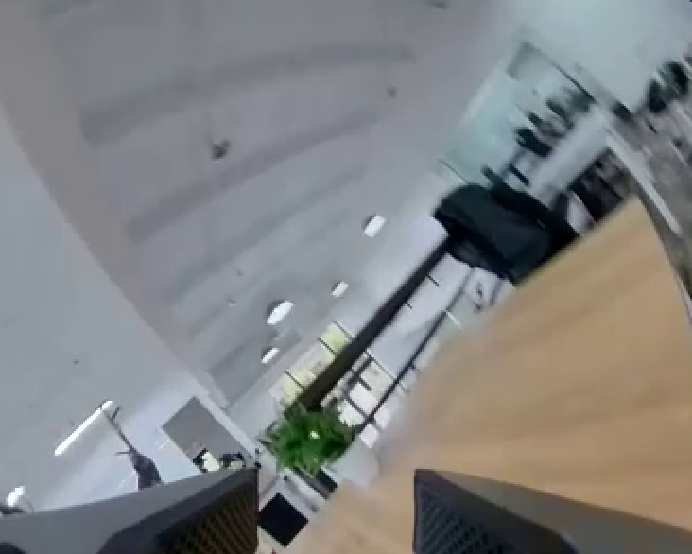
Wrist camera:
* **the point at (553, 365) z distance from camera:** 0.38 metres.
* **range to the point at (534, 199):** 1.30 metres.
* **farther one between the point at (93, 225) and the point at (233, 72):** The point at (233, 72).
